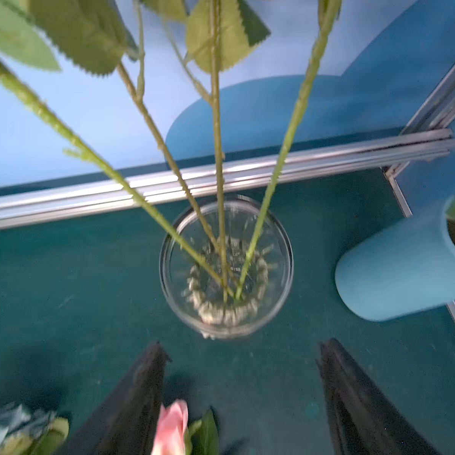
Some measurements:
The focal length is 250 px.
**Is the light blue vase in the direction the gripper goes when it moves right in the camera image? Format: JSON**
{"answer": "yes"}

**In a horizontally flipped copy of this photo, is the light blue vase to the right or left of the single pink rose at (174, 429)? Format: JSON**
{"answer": "left"}

